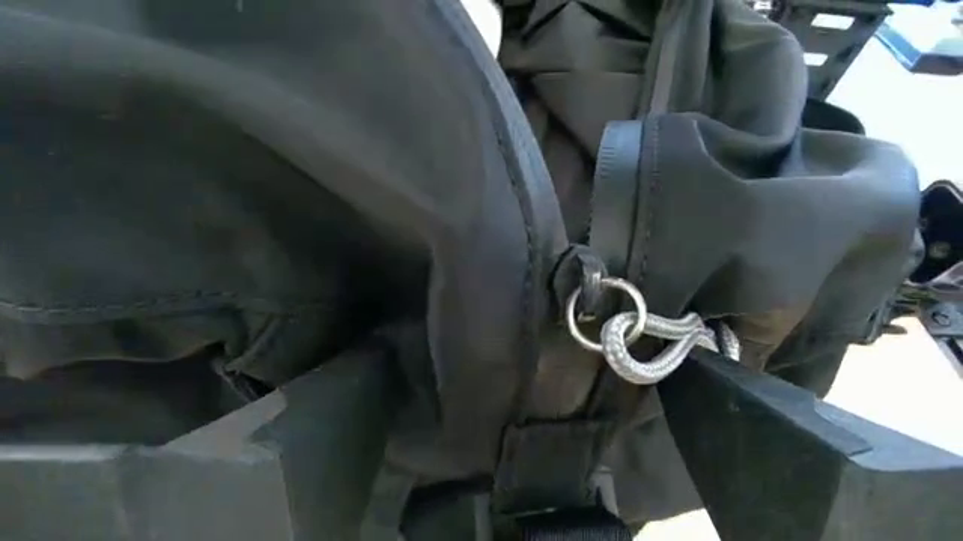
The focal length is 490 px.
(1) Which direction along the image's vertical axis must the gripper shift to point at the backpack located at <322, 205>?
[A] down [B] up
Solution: B
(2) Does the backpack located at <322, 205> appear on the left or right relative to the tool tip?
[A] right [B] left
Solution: B
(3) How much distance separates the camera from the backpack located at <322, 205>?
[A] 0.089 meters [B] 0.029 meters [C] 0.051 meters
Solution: A
